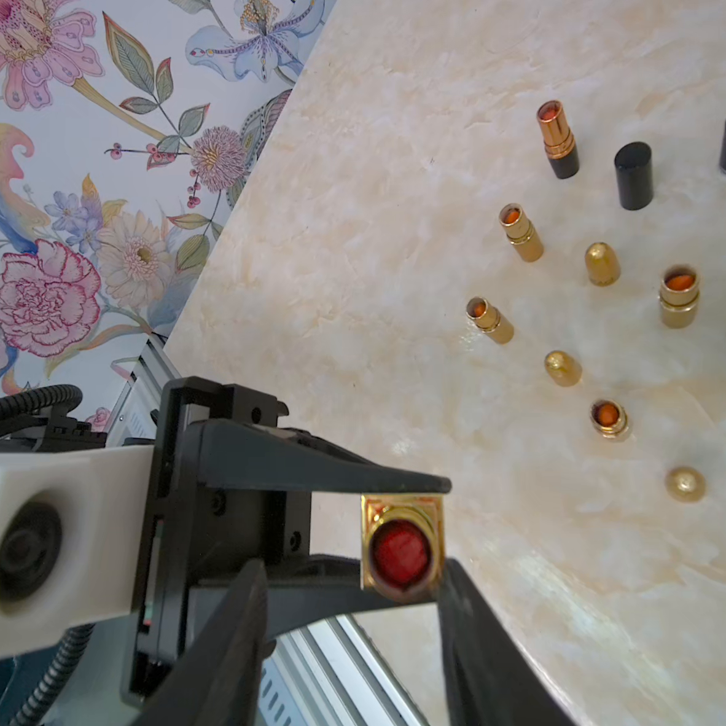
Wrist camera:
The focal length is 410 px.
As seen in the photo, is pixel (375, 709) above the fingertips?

no

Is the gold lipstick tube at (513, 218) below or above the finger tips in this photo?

above

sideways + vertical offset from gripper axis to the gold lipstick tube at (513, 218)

right: 11.3 centimetres, up: 3.7 centimetres

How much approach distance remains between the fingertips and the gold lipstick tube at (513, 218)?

roughly 23.8 centimetres

